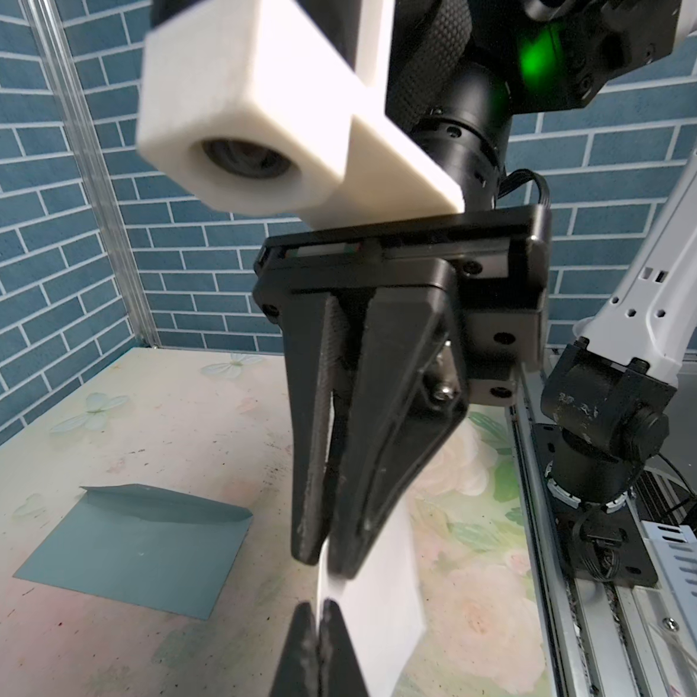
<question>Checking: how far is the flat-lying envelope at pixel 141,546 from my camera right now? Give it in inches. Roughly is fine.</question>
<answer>Around 17 inches.</answer>
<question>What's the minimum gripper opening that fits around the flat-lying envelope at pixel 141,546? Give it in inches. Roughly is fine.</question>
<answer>Around 5 inches, I'd say.</answer>
